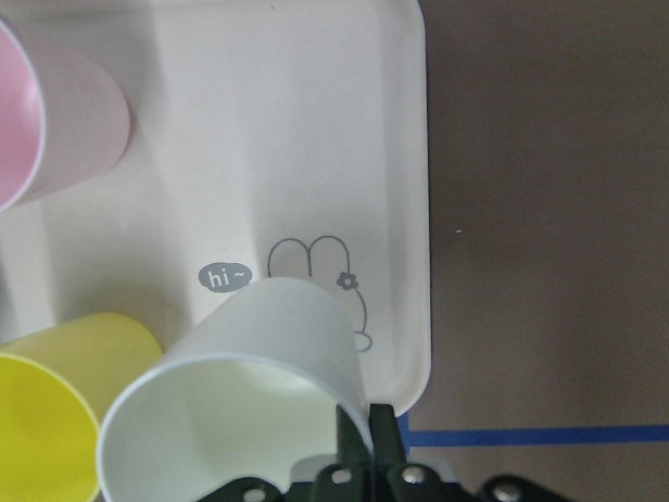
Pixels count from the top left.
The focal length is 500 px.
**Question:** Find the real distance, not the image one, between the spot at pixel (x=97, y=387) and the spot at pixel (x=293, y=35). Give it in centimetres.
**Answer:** 17.3

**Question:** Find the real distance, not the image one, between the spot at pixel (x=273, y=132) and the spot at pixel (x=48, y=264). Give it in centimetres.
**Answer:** 14.0

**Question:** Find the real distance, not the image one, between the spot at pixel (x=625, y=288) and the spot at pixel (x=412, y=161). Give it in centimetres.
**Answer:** 12.3

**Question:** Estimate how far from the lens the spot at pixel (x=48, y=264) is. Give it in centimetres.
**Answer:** 26.6

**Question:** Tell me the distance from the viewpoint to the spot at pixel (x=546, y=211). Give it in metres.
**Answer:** 0.243

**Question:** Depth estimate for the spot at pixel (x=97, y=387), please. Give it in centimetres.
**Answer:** 19.8

